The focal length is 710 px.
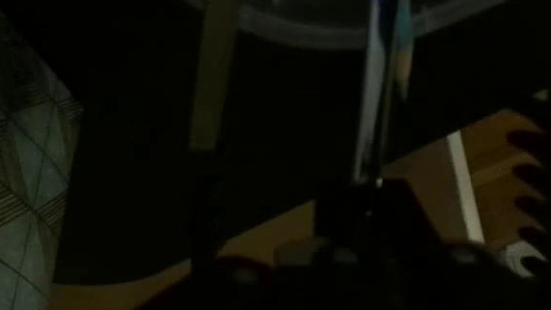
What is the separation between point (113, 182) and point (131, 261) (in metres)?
0.105

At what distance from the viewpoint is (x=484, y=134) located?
5.237 ft

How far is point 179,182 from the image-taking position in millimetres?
399

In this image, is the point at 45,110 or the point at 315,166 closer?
the point at 45,110

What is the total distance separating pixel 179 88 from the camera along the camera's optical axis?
1.076ft

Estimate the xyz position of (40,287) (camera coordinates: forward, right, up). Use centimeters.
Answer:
(27.8, -9.4, -5.3)

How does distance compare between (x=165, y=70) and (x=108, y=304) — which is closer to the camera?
(x=165, y=70)

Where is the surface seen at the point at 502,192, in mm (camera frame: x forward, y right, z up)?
(1778, 553, -93)

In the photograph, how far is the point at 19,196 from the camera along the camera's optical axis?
27.3cm

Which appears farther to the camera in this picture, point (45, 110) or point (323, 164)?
point (323, 164)

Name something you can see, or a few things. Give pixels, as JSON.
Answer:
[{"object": "silver spoon", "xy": [376, 102]}]

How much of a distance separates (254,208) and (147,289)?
190 mm

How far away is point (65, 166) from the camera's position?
31.3 cm

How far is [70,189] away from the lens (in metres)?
0.400

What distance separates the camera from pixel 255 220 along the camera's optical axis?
43.9 cm

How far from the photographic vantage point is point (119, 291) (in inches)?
21.96

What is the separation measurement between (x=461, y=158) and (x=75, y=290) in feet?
2.659

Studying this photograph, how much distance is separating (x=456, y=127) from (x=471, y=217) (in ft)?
2.709
